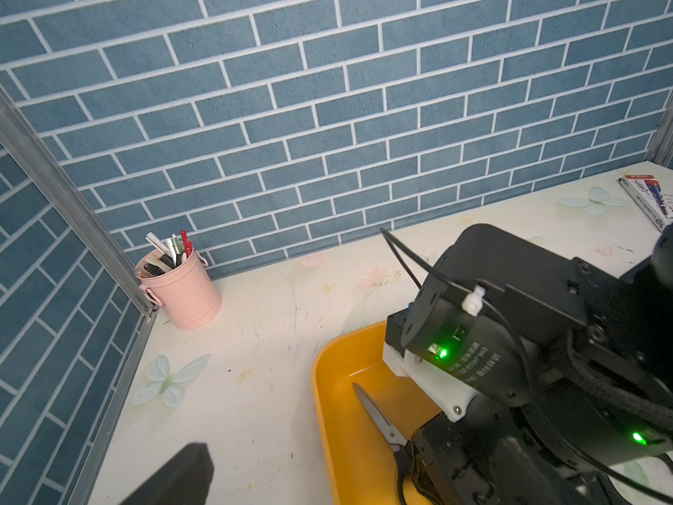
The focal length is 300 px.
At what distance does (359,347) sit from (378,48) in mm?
446

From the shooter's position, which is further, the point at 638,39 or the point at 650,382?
the point at 638,39

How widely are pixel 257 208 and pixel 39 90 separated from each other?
338mm

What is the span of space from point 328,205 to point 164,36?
349mm

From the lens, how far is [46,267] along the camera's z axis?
0.484m

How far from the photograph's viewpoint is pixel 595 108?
24.54 inches

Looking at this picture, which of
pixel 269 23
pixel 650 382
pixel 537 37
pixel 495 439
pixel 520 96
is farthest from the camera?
pixel 520 96

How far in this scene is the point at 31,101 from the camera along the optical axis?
0.482 meters

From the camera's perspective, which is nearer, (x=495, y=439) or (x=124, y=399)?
(x=495, y=439)

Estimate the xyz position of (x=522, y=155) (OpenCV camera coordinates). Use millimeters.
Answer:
(409, -197, 654)

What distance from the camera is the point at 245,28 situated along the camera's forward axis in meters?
0.472

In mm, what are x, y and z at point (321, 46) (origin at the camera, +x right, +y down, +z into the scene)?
(-22, -300, 496)

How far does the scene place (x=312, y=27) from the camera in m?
0.482

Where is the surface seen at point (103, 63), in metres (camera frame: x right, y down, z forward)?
(-0.335, -0.254, 0.471)

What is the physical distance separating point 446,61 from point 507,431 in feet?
1.830

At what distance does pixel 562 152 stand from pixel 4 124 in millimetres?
995

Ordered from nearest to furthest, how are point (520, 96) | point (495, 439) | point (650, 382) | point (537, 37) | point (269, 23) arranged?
point (650, 382), point (495, 439), point (269, 23), point (537, 37), point (520, 96)

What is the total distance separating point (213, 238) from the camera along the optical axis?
642 millimetres

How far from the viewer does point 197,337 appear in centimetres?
52.5

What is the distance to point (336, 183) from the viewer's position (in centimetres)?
61.8

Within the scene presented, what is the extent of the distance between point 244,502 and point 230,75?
0.548m

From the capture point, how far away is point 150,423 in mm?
415

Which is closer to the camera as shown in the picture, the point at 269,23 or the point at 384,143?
the point at 269,23
